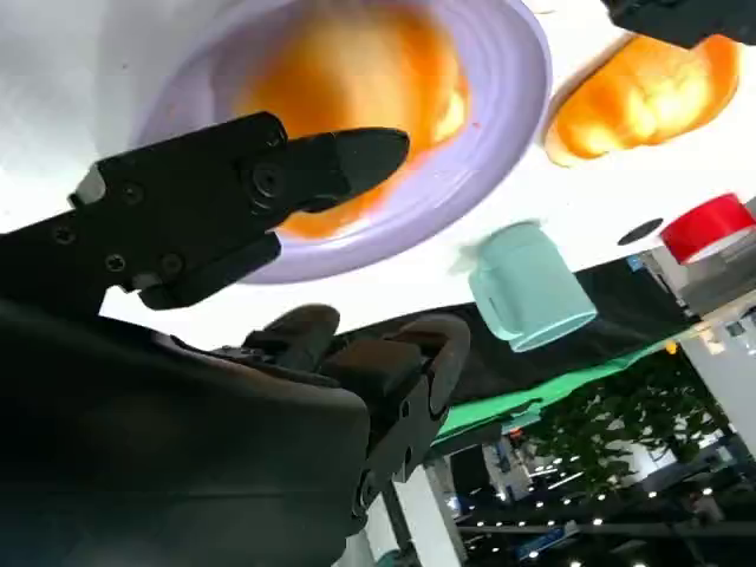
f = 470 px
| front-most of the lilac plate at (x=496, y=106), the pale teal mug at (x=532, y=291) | The lilac plate |
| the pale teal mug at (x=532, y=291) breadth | 8.7 cm |
